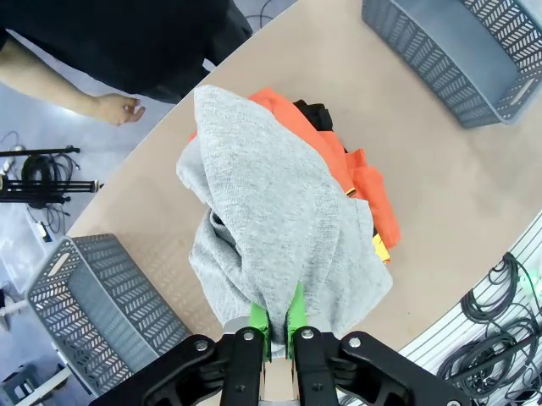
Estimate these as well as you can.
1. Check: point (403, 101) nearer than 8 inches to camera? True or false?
false
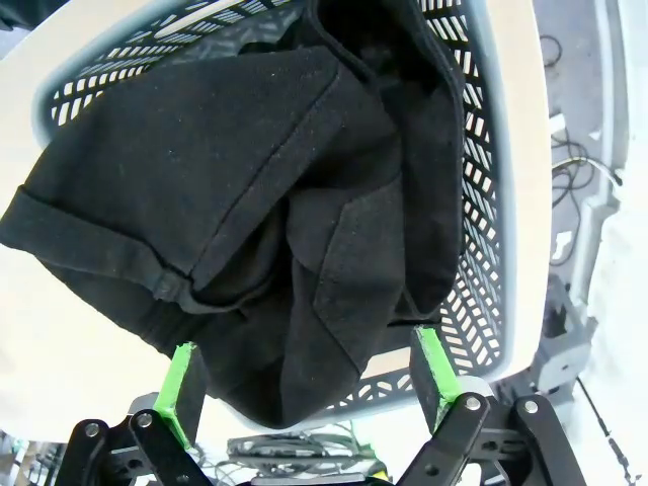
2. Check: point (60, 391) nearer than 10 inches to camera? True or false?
false
